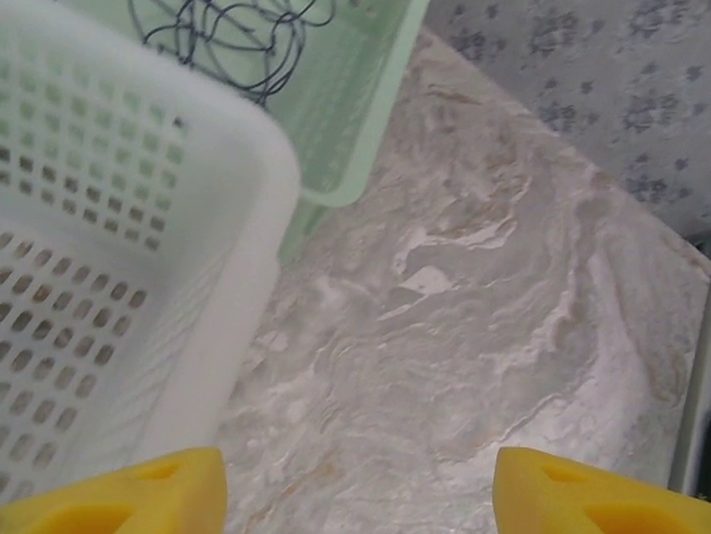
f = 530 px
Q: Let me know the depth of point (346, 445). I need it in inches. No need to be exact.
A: 10 inches or so.
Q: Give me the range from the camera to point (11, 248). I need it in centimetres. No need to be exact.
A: About 24 centimetres.
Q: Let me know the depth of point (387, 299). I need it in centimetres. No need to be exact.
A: About 32 centimetres.
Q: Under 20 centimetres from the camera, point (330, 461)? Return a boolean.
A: false
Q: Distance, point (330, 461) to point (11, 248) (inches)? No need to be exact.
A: roughly 7 inches
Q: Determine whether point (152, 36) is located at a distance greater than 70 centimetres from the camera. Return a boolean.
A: false
